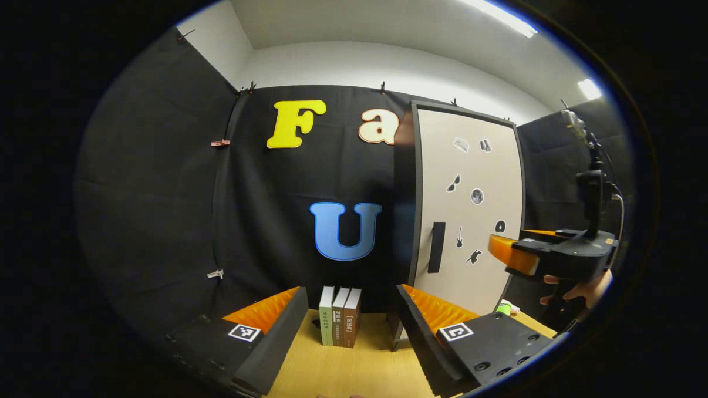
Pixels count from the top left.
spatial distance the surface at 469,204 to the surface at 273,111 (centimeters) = 99
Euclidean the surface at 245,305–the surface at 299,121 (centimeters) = 111
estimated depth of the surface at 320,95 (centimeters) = 86
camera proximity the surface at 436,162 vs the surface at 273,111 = surface at 436,162
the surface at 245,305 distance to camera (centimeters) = 70
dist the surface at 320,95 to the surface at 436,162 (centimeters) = 78
